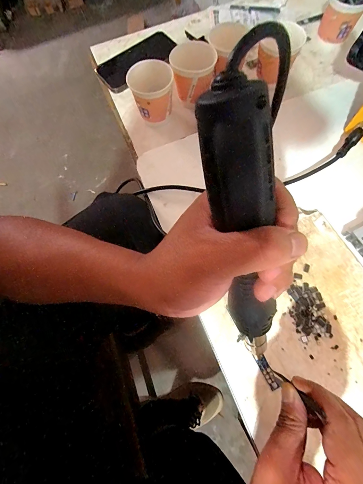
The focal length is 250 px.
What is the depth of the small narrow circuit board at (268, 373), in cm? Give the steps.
Endpoints: (260, 356), (278, 388)
Physical span ≈ 4.1 cm
Span in the image = √((278 − 260)² + (388 − 356)²) = 37 px
Distance = focal length × physical span / span in the image = 250 × 4.1 / 37 = 27.7 cm
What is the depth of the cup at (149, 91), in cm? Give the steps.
Endpoints: (149, 59), (150, 122)
Physical span ≈ 10.0 cm
Span in the image = √((150 − 149)² + (122 − 59)²) = 63 px
Distance = focal length × physical span / span in the image = 250 × 10.0 / 63 = 39.7 cm
